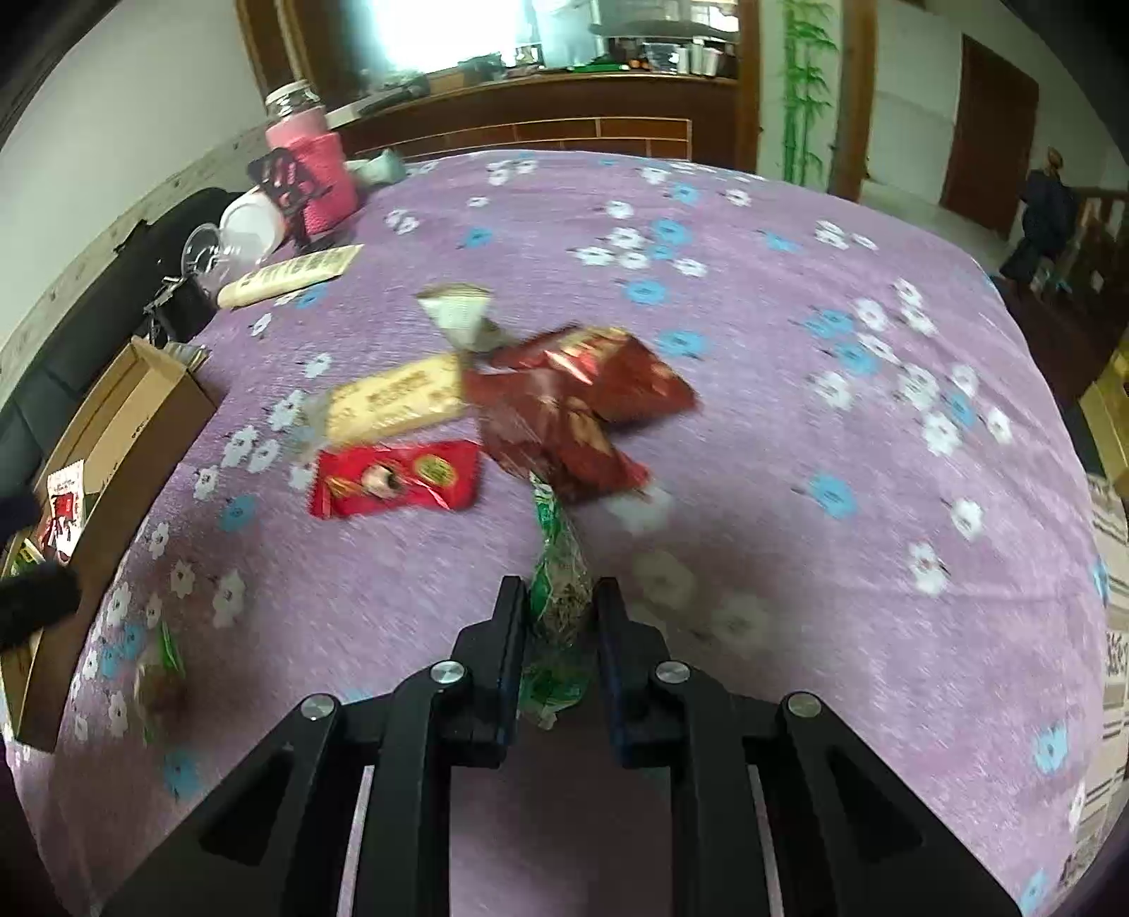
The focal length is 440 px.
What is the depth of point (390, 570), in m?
0.141
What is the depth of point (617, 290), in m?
0.220
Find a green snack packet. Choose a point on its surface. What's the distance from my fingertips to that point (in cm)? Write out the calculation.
Where the fingertips would meet: pixel (562, 596), depth ≈ 12.9 cm
Green snack packet: pixel (558, 654), depth ≈ 10.9 cm
Forward = object depth - fingertip depth = 10.9 - 12.9 = -2.0 cm
Right of the fingertips ≈ -0.1 cm
Down from the fingertips ≈ 1.1 cm
Total distance = √(forward² + right² + down²) = √((-2.0)² + (-0.1)² + 1.1²) = 2.3 cm
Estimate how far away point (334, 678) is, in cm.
12.0
